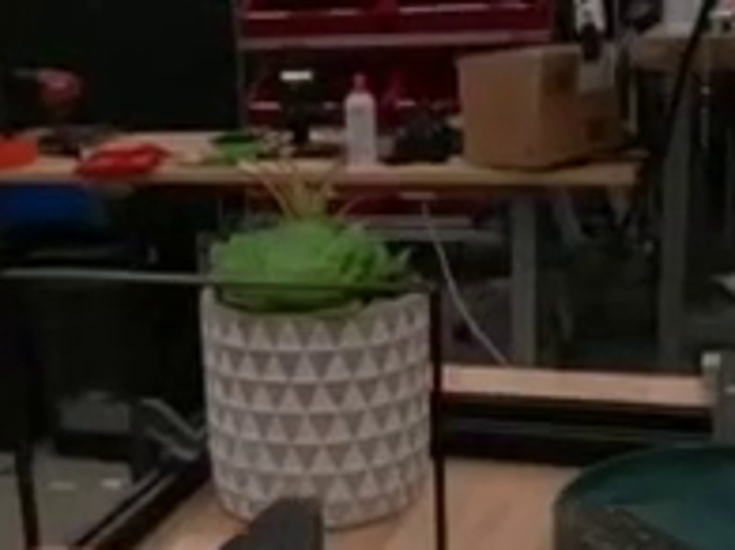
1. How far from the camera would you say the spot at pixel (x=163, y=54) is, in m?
Approximately 4.328 m.
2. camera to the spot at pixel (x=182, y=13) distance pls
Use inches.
Approximately 170.6 in.
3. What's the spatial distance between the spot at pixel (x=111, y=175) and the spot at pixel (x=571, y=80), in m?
Approximately 1.195 m.
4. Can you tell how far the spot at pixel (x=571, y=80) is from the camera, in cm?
Approximately 288.7 cm.
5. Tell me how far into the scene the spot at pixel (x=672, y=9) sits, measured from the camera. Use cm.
Approximately 268.5 cm.
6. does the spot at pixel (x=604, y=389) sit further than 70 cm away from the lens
Yes.
